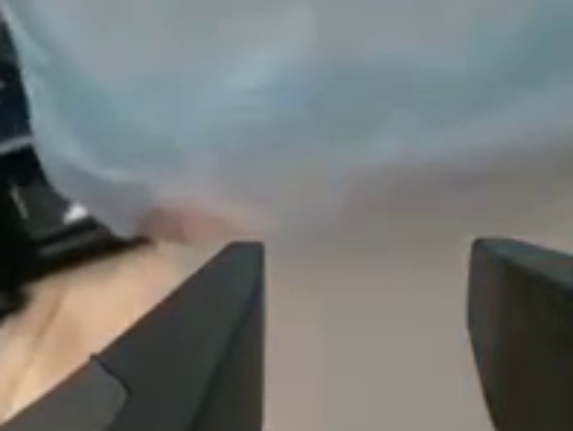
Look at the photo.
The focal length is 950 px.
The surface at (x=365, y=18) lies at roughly eight inches from the camera.
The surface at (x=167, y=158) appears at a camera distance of nine inches.
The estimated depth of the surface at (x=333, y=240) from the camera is nine inches.
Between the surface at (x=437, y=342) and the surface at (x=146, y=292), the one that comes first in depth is the surface at (x=437, y=342).
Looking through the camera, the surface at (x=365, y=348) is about ten inches away.
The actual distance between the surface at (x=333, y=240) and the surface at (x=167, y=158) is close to two inches.
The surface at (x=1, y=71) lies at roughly thirty inches from the camera.
